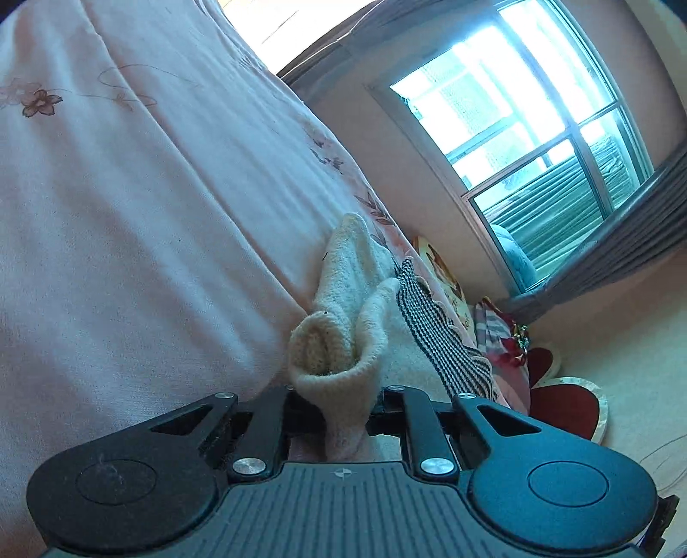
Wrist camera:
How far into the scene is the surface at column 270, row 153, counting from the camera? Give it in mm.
219
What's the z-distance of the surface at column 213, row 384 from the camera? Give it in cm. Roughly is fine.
9
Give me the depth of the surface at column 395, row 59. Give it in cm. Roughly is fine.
145
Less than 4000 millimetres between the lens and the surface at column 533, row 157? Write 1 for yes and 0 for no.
1
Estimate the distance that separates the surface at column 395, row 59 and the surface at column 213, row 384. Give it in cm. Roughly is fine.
197
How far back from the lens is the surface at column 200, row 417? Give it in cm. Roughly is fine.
8
